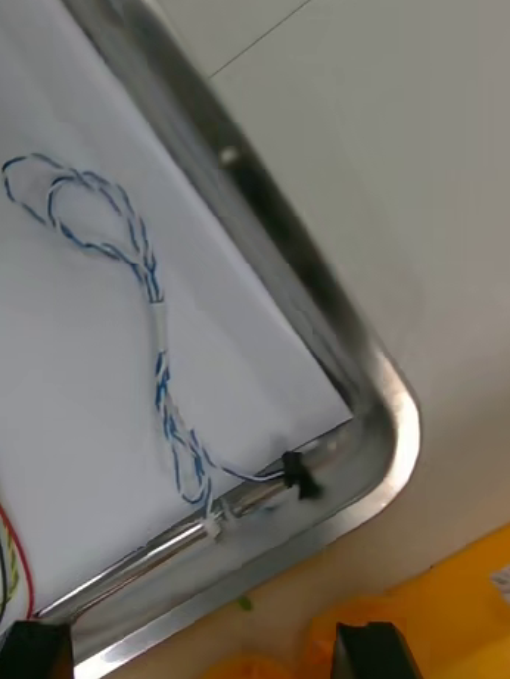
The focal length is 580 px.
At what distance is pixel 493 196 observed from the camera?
0.23m

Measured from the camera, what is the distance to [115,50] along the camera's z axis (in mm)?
203

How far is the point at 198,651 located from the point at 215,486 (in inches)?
3.54

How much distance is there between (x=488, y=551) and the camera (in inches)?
9.94

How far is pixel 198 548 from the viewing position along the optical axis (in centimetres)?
24.4

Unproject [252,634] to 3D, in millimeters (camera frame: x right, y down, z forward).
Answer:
(-1, 139, 269)

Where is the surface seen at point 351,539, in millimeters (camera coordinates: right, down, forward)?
(43, 89, 260)

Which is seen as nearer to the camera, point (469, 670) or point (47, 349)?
point (469, 670)

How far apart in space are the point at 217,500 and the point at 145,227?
11.8cm

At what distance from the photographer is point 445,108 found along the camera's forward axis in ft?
0.72

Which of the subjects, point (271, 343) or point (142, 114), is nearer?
point (142, 114)

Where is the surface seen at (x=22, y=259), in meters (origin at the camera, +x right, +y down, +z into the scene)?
(-0.089, -0.031, 0.218)

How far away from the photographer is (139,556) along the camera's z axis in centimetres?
25.0

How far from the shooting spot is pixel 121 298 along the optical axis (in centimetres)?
22.4

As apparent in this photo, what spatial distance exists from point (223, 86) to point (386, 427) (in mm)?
138

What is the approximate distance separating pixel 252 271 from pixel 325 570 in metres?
0.14

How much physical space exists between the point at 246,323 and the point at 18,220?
9.6 centimetres

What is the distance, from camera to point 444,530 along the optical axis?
261mm

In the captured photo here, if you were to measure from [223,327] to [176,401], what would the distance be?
3.6 centimetres

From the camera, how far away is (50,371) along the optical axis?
9.02 inches
